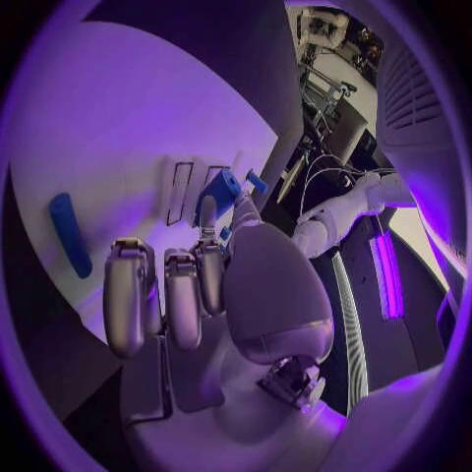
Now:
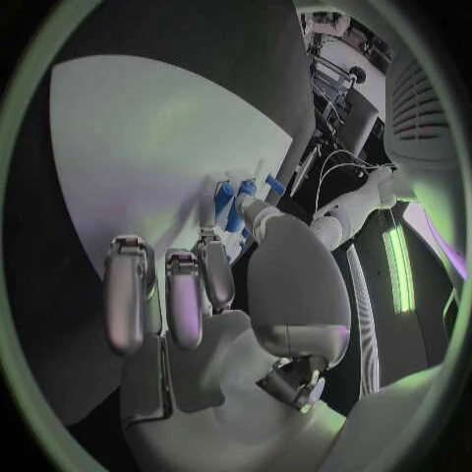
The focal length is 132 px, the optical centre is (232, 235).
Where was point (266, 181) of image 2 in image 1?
[247, 177]
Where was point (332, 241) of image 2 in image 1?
[317, 246]
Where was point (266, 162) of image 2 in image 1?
[246, 155]
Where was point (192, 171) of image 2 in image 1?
[149, 148]
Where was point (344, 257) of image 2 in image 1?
[330, 264]
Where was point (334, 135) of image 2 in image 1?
[322, 141]
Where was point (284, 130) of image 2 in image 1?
[270, 125]
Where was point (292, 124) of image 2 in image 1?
[277, 120]
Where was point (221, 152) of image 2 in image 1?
[188, 131]
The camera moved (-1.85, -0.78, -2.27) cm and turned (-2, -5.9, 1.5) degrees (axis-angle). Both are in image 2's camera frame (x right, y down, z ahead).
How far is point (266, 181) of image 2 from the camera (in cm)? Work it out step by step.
Same point in image 1: (247, 177)
Lens distortion: too large to triangulate
Depth ~ 25.1 cm
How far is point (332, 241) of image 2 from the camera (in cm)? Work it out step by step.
Same point in image 1: (317, 246)
Lens distortion: too large to triangulate
Depth ~ 29.6 cm
